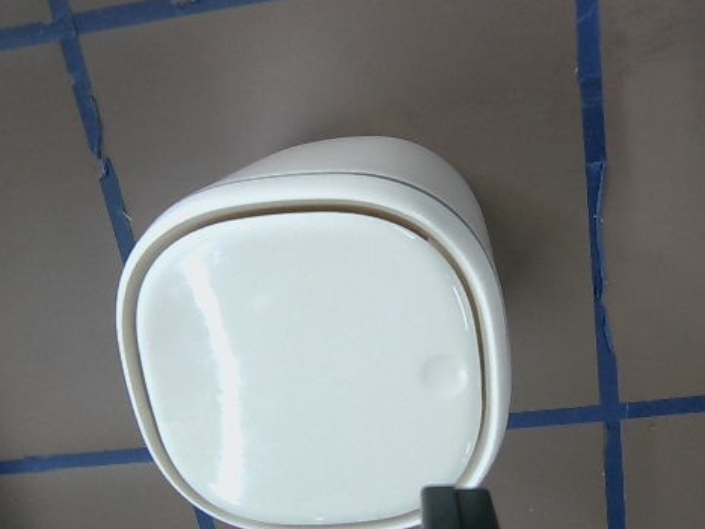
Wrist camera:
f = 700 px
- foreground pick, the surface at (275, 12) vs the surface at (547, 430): the surface at (275, 12)
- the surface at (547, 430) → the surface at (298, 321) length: 0.210 meters
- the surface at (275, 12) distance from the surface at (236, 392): 0.183 meters
